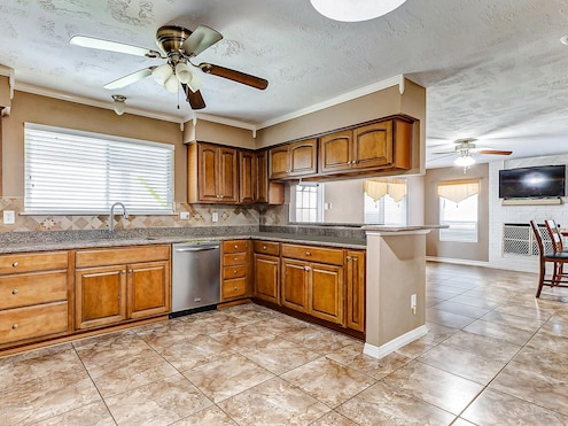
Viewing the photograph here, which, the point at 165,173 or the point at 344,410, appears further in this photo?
the point at 165,173

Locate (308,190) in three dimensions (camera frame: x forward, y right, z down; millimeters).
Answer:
(4894, 339, -325)

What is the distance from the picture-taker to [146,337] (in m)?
3.17

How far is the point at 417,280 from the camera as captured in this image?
10.7 feet

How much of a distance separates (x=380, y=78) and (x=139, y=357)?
319 cm

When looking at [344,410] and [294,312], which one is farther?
[294,312]

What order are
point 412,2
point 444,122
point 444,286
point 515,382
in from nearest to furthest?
point 412,2
point 515,382
point 444,122
point 444,286

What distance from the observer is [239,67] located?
2918 millimetres

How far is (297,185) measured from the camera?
191 inches

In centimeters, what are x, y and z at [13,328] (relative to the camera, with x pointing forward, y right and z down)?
(272, -223, 95)

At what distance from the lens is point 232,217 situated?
16.2ft

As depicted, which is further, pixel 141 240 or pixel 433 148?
pixel 433 148

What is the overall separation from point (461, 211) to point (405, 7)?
692 centimetres

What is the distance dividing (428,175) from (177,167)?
250 inches

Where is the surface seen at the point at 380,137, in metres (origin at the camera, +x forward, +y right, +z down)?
(3.27, 0.91, -0.72)

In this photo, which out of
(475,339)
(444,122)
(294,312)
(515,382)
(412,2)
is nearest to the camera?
(412,2)

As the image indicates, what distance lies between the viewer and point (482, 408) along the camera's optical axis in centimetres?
208

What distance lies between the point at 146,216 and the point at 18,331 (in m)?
1.73

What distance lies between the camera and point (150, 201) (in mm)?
4176

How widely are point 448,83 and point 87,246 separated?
370 centimetres

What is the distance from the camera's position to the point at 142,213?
4043mm

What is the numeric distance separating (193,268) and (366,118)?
245cm

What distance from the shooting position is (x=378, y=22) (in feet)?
7.33
